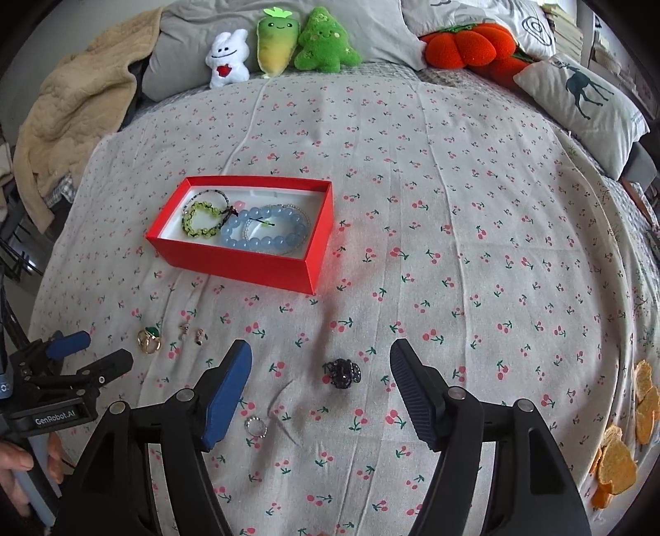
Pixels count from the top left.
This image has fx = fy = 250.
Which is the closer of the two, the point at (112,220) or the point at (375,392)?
The point at (375,392)
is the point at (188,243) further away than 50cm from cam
No
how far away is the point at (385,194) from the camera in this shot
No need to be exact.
28cm
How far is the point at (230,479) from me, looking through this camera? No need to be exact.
15cm
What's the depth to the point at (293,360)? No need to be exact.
20cm
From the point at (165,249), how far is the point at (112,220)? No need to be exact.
23cm
